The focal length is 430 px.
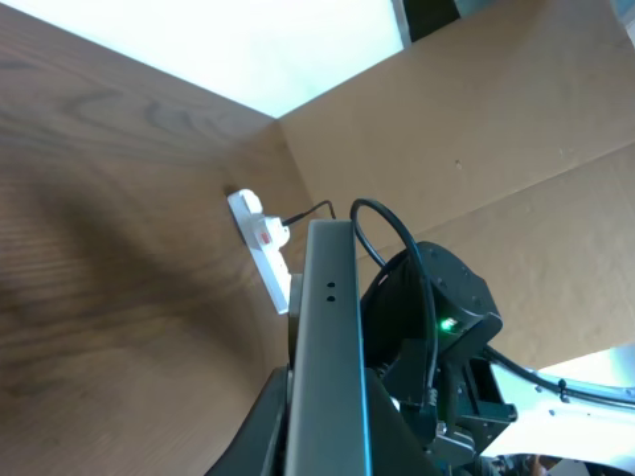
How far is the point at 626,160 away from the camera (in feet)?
2.852

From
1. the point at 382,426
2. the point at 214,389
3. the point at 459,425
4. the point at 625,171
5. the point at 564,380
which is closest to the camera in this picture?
the point at 382,426

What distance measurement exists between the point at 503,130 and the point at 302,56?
470 millimetres

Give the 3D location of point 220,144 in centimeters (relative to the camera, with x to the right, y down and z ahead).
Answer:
(-16.7, -16.1, 75.1)

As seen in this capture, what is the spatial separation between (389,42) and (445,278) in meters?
0.833

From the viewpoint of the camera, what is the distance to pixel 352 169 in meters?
1.065

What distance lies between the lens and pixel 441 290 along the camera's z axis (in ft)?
0.774

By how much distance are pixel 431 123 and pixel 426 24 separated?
0.215 meters

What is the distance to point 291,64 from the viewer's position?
2.776 ft

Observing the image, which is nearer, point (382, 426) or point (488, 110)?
point (382, 426)

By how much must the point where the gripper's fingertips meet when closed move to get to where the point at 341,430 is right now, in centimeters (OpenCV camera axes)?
(0.0, -0.3, -2.7)

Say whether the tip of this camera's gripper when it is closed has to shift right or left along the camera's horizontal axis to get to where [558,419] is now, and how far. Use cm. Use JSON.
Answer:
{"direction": "right", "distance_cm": 17.2}

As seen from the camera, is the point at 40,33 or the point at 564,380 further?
the point at 40,33

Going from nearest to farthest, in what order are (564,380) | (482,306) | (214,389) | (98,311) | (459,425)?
1. (482,306)
2. (459,425)
3. (564,380)
4. (98,311)
5. (214,389)

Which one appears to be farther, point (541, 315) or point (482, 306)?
point (541, 315)

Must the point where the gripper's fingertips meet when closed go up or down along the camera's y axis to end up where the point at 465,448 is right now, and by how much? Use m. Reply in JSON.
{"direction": "down", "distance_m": 0.100}

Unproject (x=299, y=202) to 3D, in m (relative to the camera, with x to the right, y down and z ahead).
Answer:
(-0.041, -0.082, 1.016)

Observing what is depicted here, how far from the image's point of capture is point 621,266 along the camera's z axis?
0.893 meters

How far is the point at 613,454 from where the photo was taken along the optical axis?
310 mm

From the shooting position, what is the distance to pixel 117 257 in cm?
43.1

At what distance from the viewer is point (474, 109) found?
3.131 feet

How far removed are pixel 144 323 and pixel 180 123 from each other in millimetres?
344

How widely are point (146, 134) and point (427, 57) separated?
692 mm

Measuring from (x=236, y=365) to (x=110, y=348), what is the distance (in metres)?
0.186

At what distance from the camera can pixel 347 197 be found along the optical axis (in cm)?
107.6

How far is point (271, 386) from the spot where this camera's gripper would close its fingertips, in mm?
18

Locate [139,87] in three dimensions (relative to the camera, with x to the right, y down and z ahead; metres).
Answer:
(-0.241, -0.204, 0.593)
